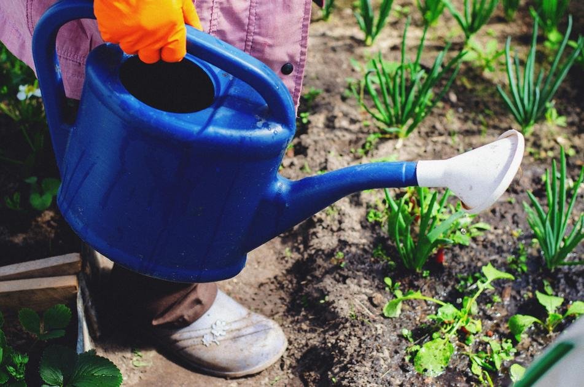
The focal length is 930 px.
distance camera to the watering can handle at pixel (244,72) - 1.038 meters
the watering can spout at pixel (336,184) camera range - 1.129 meters
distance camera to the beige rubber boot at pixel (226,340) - 1.425 meters
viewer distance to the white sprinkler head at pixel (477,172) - 1.061 meters
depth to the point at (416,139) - 1.738 meters
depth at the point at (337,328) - 1.427 meters
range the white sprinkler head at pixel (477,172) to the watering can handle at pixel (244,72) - 0.289 meters
